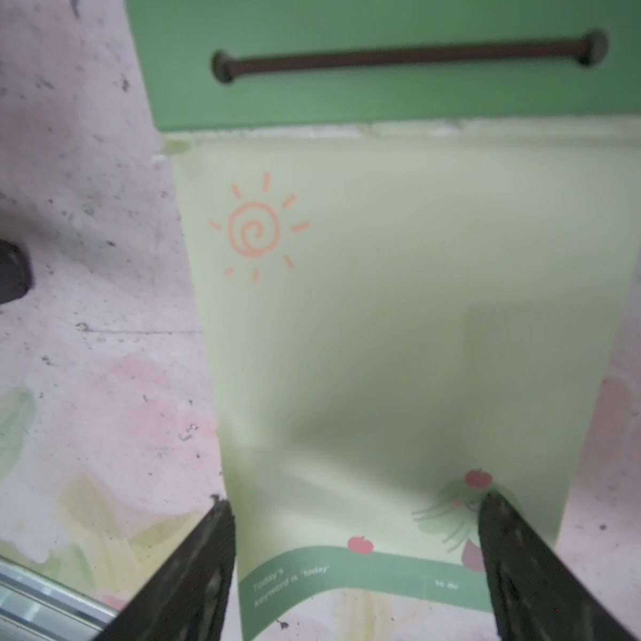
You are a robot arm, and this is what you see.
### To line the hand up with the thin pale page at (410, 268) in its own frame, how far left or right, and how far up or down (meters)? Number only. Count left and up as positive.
[-0.011, 0.063]

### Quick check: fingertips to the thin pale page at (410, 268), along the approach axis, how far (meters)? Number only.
0.008

